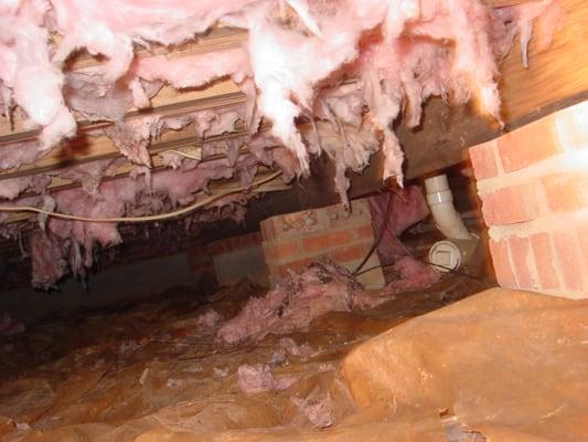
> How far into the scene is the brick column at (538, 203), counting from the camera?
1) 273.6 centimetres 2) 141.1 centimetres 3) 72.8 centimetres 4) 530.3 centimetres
2
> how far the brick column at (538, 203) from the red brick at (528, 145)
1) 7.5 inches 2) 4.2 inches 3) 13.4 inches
2
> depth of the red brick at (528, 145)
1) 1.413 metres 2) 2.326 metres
1
